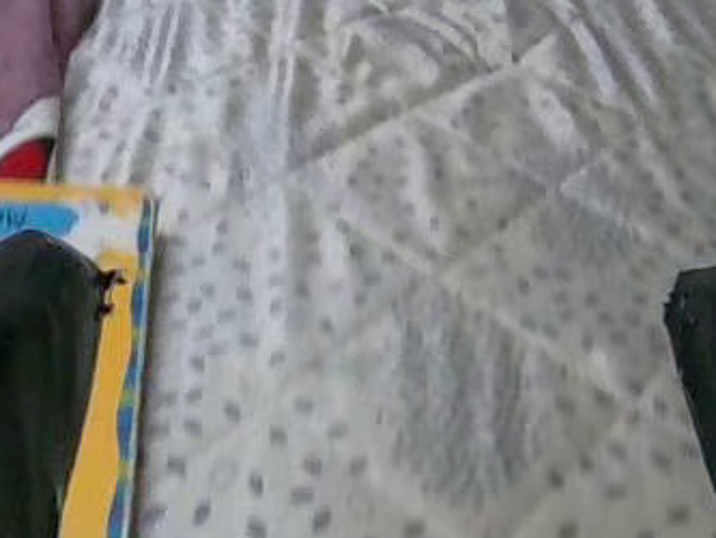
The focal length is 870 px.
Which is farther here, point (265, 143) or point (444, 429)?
point (265, 143)

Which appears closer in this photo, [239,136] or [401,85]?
[239,136]

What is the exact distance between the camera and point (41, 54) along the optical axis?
0.445 meters

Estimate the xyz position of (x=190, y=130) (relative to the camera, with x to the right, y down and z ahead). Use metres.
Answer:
(-0.088, -0.072, 0.452)

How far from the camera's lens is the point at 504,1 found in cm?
60.3

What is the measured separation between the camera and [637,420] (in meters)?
0.343

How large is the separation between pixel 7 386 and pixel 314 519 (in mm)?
239

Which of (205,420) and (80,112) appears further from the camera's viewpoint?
(80,112)

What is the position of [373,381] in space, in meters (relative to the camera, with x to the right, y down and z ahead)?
(0.006, 0.044, 0.343)

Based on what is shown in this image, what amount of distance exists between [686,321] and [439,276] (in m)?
0.288

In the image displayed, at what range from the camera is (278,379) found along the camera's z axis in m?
0.339

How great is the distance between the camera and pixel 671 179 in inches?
18.24

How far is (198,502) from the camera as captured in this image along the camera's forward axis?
298mm

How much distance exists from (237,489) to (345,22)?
13.63 inches

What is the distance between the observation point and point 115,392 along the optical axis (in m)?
0.306

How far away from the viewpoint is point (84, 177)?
416 millimetres

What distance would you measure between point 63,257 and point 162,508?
222 millimetres

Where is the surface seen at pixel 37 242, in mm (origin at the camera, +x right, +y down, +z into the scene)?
(-34, -3, 91)

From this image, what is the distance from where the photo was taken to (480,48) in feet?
1.795

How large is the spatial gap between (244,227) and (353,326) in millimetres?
77

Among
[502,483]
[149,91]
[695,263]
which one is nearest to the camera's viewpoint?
[502,483]

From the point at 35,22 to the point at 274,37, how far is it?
142 mm

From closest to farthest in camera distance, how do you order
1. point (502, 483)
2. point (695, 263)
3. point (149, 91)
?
point (502, 483) → point (695, 263) → point (149, 91)
